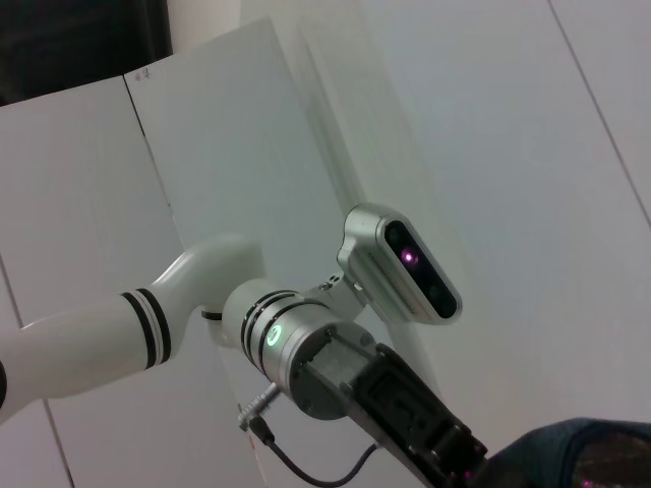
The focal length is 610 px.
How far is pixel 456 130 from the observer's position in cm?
75.7

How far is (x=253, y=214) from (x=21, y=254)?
0.456 metres

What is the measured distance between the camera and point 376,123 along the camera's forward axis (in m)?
0.967

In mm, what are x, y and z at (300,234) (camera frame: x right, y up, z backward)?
(-62, 23, -1190)

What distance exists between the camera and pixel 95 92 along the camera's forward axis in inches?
49.77

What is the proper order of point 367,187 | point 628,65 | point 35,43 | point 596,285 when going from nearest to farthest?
1. point 628,65
2. point 596,285
3. point 367,187
4. point 35,43

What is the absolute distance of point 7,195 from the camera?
48.37 inches

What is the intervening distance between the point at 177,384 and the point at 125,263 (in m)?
0.255

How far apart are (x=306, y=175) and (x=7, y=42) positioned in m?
2.620

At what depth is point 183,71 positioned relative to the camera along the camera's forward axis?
125.8 centimetres

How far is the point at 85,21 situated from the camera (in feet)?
10.206

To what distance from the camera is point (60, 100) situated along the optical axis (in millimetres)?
1264

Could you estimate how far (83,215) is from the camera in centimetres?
122.0

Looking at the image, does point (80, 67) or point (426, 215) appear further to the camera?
point (80, 67)

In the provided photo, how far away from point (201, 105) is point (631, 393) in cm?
93.8

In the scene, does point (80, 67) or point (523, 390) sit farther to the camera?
point (80, 67)

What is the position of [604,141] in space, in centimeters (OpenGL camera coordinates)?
(23.9, 9.2, -54.7)
